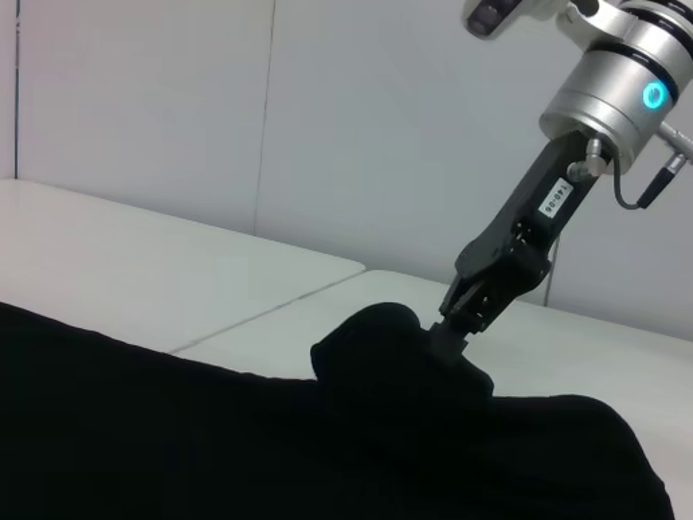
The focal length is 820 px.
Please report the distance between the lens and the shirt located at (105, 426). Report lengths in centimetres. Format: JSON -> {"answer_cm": 46.9}
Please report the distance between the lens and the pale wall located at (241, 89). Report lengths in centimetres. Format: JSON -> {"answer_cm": 98.3}
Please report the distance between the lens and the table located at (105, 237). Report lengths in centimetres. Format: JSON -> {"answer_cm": 91.7}
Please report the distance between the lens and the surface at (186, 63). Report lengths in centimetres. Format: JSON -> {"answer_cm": 100.6}
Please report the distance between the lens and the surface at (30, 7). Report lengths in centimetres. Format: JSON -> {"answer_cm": 108.3}
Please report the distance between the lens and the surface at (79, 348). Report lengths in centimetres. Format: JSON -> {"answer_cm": 57.7}
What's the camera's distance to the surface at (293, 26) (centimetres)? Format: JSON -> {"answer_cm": 93.7}
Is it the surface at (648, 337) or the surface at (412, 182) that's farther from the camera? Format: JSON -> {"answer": "surface at (412, 182)"}
